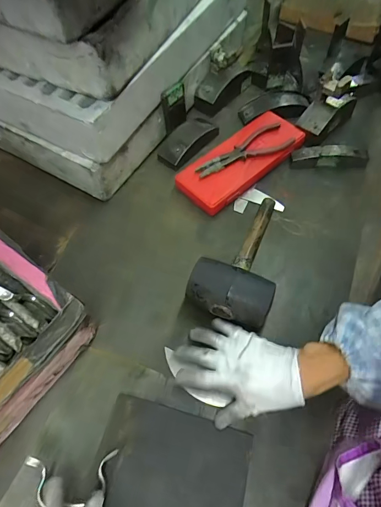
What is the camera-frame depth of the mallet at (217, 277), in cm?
54.3
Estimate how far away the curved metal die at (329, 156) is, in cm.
65.5
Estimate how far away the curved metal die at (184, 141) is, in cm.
68.7
